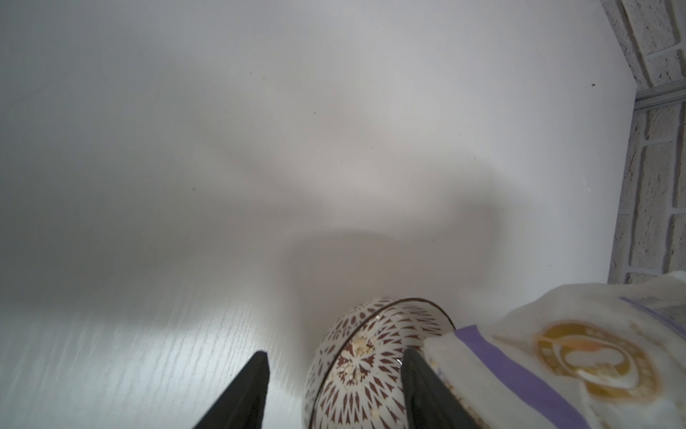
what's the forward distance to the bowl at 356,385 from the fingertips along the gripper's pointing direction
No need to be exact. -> About 3 cm, forward only.
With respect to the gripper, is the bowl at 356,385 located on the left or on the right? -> That's right.
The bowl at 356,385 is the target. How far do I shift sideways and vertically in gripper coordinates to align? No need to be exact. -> The gripper should go 1 cm right and 8 cm down.
